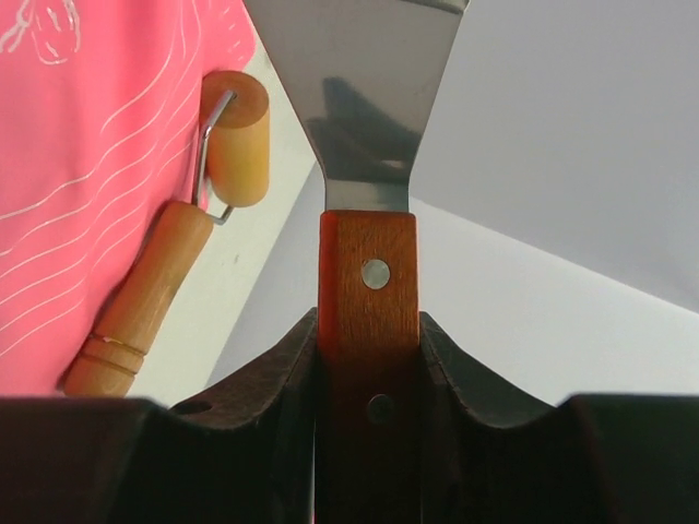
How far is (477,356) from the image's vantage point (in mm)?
778

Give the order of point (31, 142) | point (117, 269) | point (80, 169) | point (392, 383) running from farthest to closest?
1. point (117, 269)
2. point (80, 169)
3. point (31, 142)
4. point (392, 383)

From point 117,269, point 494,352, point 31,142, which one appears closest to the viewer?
point 31,142

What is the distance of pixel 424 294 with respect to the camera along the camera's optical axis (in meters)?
0.82

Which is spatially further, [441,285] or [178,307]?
[441,285]

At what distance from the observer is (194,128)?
25.4cm

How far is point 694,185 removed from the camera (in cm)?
69.1

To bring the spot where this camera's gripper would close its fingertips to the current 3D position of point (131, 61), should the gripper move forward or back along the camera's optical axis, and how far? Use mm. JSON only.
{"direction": "forward", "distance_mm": 39}

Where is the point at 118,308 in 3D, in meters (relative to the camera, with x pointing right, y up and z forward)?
(-0.119, -0.024, 0.252)

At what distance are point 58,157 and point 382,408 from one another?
5.75 inches

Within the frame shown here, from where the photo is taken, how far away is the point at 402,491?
10.3 centimetres

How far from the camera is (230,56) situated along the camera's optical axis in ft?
0.92

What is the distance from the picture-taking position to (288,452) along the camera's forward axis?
0.243ft

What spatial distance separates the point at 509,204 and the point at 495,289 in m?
0.16

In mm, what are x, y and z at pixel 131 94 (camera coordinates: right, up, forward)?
(-88, 68, 197)

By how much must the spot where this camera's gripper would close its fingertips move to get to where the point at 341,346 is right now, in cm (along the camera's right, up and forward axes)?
(-0.8, -0.1, -4.1)

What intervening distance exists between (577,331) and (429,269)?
297mm

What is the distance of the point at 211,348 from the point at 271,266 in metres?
0.23

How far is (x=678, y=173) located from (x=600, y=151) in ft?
0.39

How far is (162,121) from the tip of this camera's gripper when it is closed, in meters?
0.14

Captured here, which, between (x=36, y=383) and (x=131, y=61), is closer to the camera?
(x=131, y=61)

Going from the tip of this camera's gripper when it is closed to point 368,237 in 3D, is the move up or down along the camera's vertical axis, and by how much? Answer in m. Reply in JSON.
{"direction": "up", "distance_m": 0.024}

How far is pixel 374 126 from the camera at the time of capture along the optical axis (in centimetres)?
11.6

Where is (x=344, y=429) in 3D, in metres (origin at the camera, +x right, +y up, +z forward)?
(-0.001, -0.037, 0.105)

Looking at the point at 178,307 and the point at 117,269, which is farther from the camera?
the point at 178,307

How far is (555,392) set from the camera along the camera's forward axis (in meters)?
0.77

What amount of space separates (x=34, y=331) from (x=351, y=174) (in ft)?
0.52
